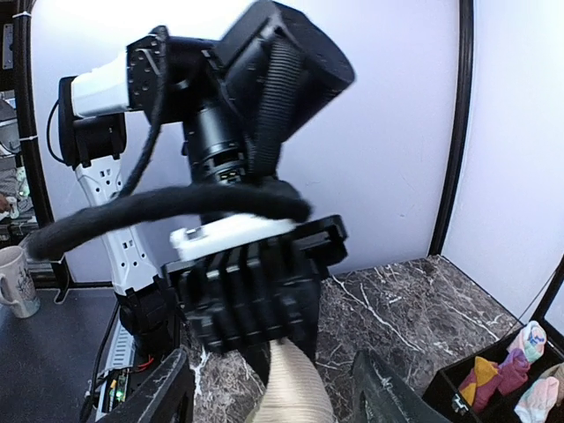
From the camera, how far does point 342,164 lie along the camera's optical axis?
0.659 m

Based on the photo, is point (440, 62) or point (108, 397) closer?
point (108, 397)

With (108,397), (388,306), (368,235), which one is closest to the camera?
(108,397)

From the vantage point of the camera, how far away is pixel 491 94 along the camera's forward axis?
1.866ft

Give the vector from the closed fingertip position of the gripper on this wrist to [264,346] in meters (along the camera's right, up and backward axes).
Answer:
(-0.005, -0.017, -0.051)

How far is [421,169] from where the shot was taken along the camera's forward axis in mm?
721

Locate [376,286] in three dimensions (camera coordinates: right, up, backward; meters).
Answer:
(0.238, -0.172, -0.656)

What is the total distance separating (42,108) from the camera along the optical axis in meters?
0.458

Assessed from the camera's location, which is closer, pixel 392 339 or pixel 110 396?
pixel 110 396

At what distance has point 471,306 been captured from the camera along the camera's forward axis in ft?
1.860

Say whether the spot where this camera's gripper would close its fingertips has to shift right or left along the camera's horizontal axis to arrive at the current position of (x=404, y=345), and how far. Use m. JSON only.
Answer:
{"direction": "right", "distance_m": 0.241}

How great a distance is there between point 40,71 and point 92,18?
5.80 inches

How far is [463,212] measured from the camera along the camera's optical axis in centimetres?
71.8

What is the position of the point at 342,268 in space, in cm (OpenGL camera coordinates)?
(17.8, -14.5, -76.1)

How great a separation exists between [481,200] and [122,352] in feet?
2.861

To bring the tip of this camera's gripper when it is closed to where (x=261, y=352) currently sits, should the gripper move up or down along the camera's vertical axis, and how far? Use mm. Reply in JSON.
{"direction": "down", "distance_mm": 20}

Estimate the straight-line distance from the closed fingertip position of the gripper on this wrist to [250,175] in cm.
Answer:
10.5

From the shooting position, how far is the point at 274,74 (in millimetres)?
134

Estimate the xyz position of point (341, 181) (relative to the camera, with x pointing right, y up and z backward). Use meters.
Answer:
(0.154, 0.069, -0.674)

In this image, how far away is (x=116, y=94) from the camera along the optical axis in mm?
233

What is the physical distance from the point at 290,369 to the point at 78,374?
463mm

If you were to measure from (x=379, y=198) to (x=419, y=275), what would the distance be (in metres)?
0.223

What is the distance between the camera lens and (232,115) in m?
0.165

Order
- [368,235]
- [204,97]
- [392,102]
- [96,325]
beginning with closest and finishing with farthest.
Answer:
[204,97]
[96,325]
[392,102]
[368,235]

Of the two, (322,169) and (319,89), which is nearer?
(319,89)

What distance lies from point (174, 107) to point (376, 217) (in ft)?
2.105

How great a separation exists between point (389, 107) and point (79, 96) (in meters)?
0.614
